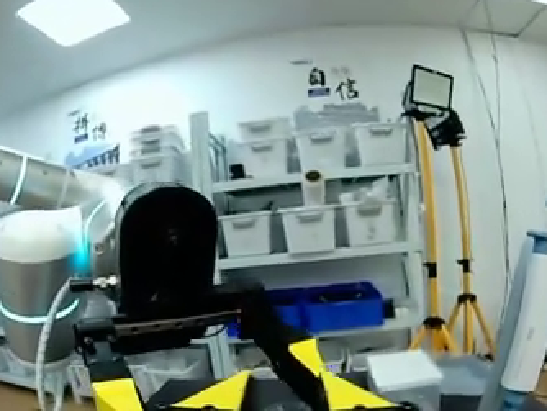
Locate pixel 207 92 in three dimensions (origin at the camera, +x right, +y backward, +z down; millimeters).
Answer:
(-506, -2523, -873)

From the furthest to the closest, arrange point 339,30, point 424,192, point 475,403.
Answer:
point 339,30
point 424,192
point 475,403

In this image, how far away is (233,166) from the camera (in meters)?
2.141

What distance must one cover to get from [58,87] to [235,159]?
1961mm

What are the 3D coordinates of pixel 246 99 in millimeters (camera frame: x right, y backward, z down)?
(-201, -2474, -791)

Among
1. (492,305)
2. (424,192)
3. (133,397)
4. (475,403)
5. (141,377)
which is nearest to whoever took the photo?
(133,397)

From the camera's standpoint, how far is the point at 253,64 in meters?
2.499

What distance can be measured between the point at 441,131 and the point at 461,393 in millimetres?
1811

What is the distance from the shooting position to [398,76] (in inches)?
92.35

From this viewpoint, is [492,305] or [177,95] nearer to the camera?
[492,305]

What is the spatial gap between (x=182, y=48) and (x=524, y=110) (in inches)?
110.68

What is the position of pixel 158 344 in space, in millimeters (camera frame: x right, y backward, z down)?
(-76, -202, 88)

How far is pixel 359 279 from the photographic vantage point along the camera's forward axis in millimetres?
2262

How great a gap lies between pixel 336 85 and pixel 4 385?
373.8 cm

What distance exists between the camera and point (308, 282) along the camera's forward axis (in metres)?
2.314

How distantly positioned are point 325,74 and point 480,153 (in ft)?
4.196

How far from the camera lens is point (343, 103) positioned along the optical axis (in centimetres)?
237.1

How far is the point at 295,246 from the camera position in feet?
5.744

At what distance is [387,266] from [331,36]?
5.813 ft

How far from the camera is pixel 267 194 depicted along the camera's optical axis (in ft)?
7.449

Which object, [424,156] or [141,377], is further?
[141,377]

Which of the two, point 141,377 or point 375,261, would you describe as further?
point 375,261

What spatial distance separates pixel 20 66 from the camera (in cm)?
214.9
